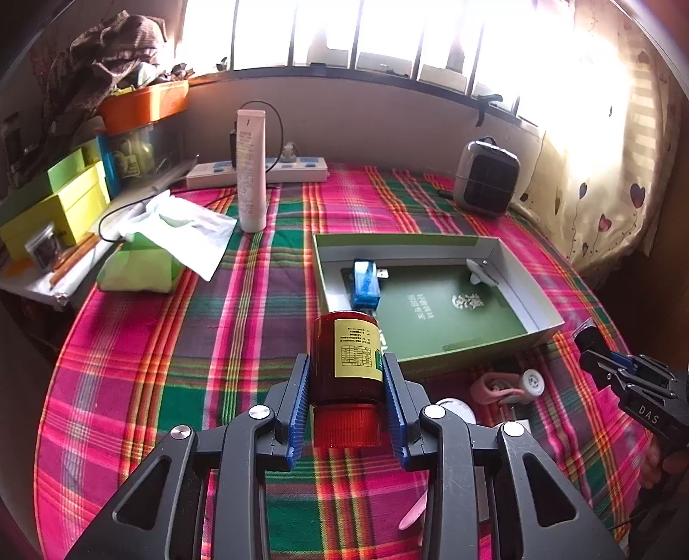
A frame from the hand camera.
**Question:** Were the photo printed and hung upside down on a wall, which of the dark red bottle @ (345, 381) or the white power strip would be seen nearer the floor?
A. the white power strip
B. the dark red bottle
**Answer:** A. the white power strip

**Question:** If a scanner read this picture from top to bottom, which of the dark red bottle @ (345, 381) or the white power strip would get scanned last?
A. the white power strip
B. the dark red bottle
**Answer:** B. the dark red bottle

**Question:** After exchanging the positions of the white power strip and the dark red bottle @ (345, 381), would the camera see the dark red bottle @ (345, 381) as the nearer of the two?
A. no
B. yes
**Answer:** A. no

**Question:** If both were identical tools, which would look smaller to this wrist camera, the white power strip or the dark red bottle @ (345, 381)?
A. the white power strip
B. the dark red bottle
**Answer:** A. the white power strip

